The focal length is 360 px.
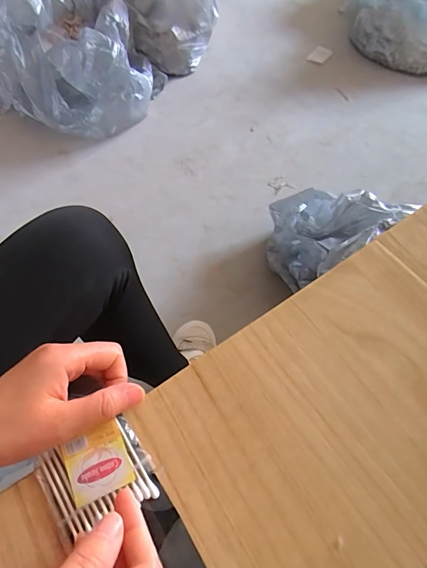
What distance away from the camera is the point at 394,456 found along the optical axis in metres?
0.253

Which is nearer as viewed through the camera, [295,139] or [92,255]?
[92,255]

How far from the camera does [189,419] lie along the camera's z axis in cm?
25.0

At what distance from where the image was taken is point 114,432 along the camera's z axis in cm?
23.6

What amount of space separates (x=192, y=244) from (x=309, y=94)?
2.340 feet

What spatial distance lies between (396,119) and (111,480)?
127.5 cm

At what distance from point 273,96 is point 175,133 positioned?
1.185 ft

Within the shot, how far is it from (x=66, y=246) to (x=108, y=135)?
0.865 m

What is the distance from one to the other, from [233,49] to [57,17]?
0.626 m

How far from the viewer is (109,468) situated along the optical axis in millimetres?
227

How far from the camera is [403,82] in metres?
1.246

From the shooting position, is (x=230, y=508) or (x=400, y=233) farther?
(x=400, y=233)

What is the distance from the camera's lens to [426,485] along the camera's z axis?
0.246 m

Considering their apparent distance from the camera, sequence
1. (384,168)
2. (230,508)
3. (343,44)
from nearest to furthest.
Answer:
(230,508), (384,168), (343,44)

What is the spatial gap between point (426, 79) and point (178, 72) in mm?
807

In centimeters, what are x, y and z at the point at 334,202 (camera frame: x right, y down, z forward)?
(22.9, -15.9, 73.1)

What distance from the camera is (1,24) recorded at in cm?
98.7

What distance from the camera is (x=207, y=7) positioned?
115.3 centimetres

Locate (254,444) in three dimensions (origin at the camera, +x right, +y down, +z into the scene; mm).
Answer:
(26, 109, 248)

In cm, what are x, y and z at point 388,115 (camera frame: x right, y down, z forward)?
(52.9, -52.0, 117.3)

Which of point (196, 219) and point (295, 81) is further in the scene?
point (295, 81)

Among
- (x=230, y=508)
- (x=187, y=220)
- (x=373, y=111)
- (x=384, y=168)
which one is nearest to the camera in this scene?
(x=230, y=508)

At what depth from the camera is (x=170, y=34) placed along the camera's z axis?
3.731ft
